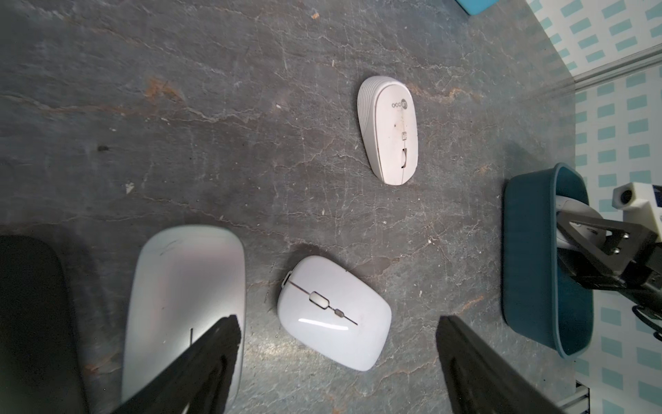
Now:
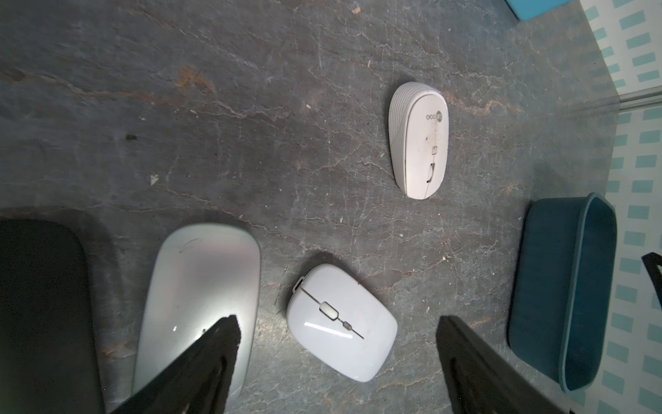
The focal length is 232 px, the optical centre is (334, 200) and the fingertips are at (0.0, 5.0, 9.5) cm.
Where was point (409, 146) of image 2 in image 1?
[379, 134]
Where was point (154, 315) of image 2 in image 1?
[138, 323]
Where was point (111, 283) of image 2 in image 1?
[92, 295]
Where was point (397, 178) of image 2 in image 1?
[373, 167]
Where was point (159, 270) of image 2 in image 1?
[140, 276]
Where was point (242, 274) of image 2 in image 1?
[228, 274]
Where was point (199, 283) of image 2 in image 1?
[184, 287]
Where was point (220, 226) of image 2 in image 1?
[201, 227]
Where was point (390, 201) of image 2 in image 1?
[369, 191]
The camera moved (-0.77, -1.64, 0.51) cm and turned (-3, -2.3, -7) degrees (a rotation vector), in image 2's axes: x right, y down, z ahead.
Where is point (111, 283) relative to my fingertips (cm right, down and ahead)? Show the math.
Match in image 1: (92, 295)
Lens distortion: small
With the camera's turn undone = (92, 295) rotated by (3, 2.3, 7) degrees = (106, 250)
Disparity in y = 250 - 283 = -33 px
Pixels from centre = 250 - 200 = 50 px
Depth = (focal length * move down - pixels from centre * move ahead) / disparity = (232 * (-1.64) - 50 * 0.51) / (-33) = (-380.48 - 25.5) / (-33) = -405.98 / (-33) = 12.3 cm
Right of the camera: about -11.9 cm
Down from the camera: about 4.1 cm
Offset = (right, down, depth) - fingertips = (-11.9, 4.1, 12.3) - (0.0, 5.0, 9.5) = (-11.9, -0.9, 2.8) cm
Between the fingers? no
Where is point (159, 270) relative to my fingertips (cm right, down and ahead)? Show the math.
Match in image 1: (140, 276)
Lens distortion: small
With the camera's turn undone = (140, 276) rotated by (3, 2.3, 7) degrees = (151, 238)
Disparity in y = 238 - 270 = -32 px
Pixels from centre = 238 - 200 = 38 px
Depth = (focal length * move down - pixels from centre * move ahead) / disparity = (232 * (-1.64) - 38 * 0.51) / (-32) = (-380.48 - 19.38) / (-32) = -399.86 / (-32) = 12.5 cm
Right of the camera: about -9.4 cm
Down from the camera: about 3.6 cm
Offset = (right, down, depth) - fingertips = (-9.4, 3.6, 12.5) - (0.0, 5.0, 9.5) = (-9.4, -1.4, 3.0) cm
Between the fingers? no
